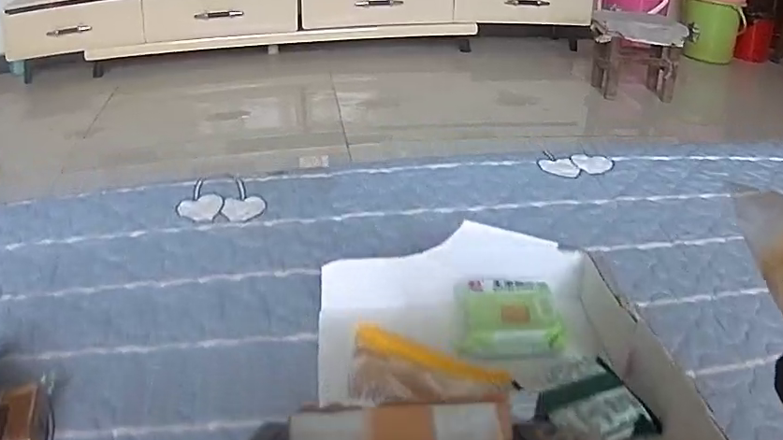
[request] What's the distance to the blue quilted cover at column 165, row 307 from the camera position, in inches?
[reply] Estimated at 16 inches.
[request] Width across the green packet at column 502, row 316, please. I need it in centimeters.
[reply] Close to 5 centimeters.
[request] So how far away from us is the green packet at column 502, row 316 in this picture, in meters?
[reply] 0.36 meters or so.
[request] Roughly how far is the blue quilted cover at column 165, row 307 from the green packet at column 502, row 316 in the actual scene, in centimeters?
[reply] Best guess: 20 centimeters.
